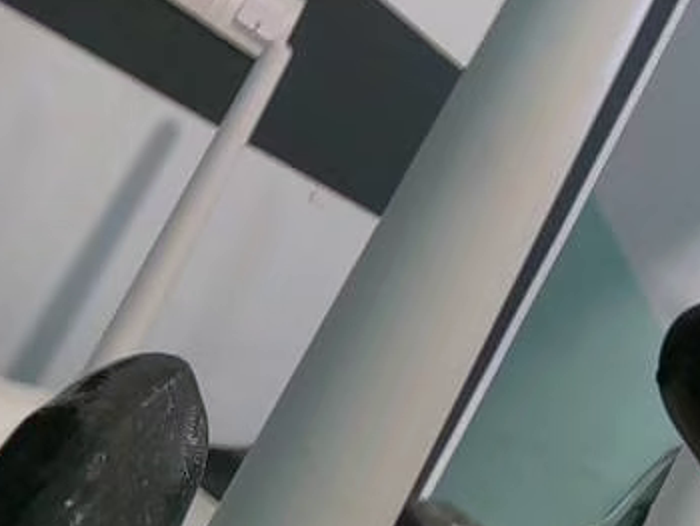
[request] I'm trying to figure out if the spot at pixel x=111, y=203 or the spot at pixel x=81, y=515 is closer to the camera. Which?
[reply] The spot at pixel x=81, y=515
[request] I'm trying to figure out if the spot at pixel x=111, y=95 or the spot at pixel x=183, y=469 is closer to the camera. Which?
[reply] The spot at pixel x=183, y=469
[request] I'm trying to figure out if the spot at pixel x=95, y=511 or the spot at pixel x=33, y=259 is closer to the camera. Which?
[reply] The spot at pixel x=95, y=511
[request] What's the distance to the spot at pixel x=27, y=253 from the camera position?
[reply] 0.799m
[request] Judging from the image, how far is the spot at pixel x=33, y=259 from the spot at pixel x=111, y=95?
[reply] 0.180m
